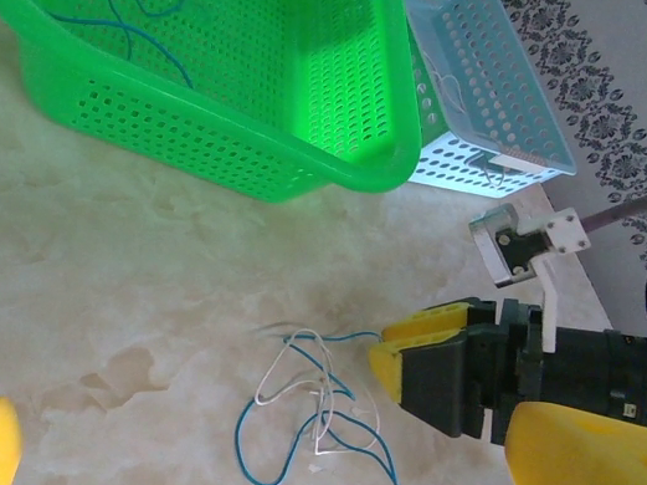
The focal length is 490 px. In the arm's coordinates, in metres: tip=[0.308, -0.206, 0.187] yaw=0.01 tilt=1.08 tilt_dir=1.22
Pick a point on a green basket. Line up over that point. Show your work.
Green basket: pixel (242, 129)
Going straight down, the gripper lands at: (51, 479)
Error right in the picture ≈ 0.034 m
Error up in the picture ≈ 0.147 m
Picture right, in the arm's axes = (cos(yaw), sin(yaw)) = (cos(0.01), sin(0.01)) = (1.000, 0.010)
Picture up, in the arm's axes = (-sin(yaw), cos(yaw)) = (-0.010, 1.000)
Move = error right · picture right + error up · picture up = 0.034 · (1.000, 0.010) + 0.147 · (-0.010, 1.000) = (0.033, 0.147) m
Target = tip + move = (0.308, -0.206) + (0.033, 0.147) = (0.341, -0.059) m
Length of the move = √(0.033² + 0.147²) = 0.151 m
Lined up before moving (within 0.02 m)? 0.151 ≥ 0.02, so no
